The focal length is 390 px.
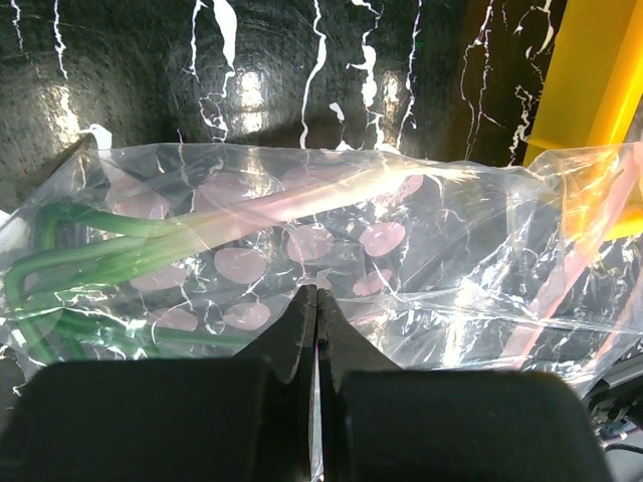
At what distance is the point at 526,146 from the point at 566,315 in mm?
213

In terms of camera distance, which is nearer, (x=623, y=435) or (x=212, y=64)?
(x=212, y=64)

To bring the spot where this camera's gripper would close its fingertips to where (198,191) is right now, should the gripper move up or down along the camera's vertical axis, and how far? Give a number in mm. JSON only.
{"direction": "up", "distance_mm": 44}

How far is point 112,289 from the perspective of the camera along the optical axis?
18.4 centimetres

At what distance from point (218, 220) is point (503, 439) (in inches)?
6.18

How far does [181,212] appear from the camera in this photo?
0.579 ft

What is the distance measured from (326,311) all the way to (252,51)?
125 mm

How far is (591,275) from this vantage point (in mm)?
365

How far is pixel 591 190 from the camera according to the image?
0.204 m

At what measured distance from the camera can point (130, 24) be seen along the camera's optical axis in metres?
0.151

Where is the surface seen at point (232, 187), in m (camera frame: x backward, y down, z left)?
(-0.181, -0.026, 0.042)

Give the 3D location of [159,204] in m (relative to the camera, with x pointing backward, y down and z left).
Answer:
(-0.175, -0.018, 0.073)

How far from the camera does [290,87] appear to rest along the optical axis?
185 millimetres

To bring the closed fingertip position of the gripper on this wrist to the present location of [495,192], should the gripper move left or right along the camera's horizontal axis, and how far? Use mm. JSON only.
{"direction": "right", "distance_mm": 96}

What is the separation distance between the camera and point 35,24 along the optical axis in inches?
5.55

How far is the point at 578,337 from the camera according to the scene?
40.5cm

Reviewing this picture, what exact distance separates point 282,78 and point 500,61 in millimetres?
129

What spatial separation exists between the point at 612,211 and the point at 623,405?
479 mm

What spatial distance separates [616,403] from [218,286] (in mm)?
588

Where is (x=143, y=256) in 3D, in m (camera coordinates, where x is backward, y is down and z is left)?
(-0.176, 0.005, 0.081)

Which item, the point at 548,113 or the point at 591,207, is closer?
the point at 591,207

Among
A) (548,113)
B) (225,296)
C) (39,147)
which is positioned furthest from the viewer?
(548,113)

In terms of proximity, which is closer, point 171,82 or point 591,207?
point 171,82

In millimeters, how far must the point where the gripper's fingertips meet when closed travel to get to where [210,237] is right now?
59

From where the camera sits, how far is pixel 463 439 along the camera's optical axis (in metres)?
0.030

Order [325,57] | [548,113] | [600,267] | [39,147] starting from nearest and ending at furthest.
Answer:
[39,147], [325,57], [548,113], [600,267]

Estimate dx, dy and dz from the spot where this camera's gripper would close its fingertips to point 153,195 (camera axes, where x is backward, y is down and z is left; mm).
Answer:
(-25, -41, 74)
